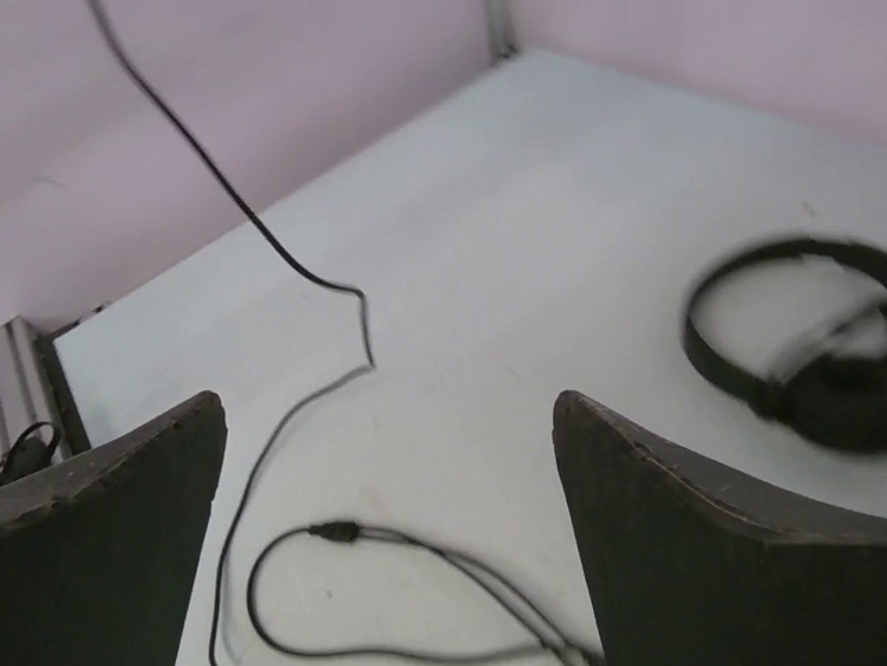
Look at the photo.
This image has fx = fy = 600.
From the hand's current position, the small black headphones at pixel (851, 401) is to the right.
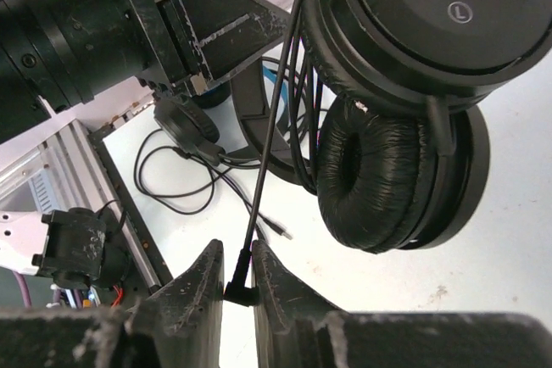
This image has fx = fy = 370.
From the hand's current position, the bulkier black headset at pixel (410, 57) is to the right.
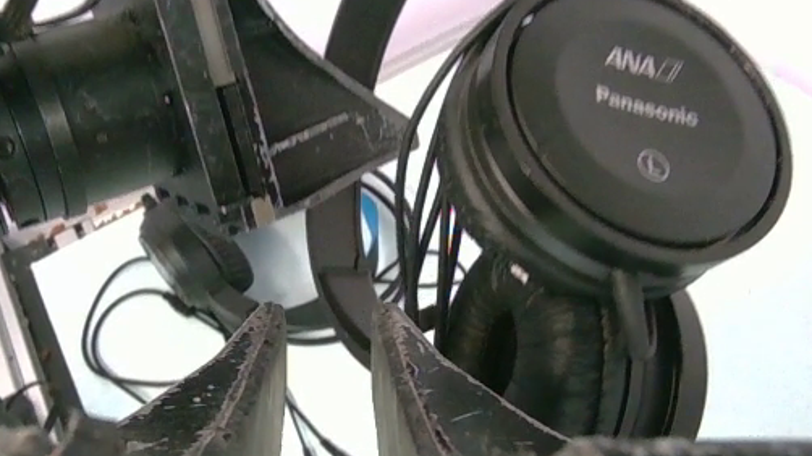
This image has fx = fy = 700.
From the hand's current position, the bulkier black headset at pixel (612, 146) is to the right.
